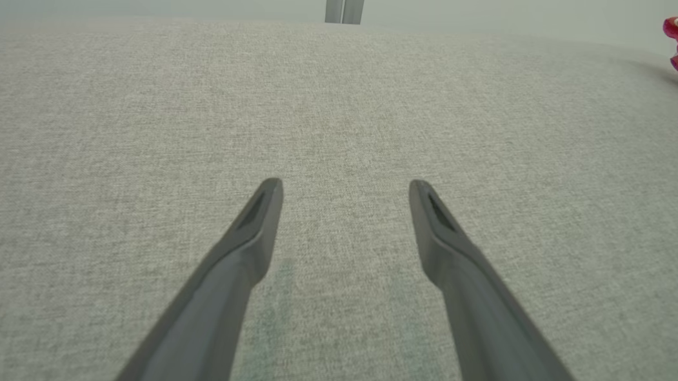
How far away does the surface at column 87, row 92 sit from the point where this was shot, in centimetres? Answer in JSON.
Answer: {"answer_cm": 18.8}
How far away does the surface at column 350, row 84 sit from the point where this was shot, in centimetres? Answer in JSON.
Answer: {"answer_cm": 22.8}
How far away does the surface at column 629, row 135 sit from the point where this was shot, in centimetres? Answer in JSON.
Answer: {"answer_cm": 23.3}
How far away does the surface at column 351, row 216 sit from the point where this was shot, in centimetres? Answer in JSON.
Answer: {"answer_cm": 15.0}
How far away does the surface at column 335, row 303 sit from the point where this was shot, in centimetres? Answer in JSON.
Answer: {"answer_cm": 12.5}
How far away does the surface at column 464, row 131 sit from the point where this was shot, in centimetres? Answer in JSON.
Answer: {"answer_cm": 20.4}
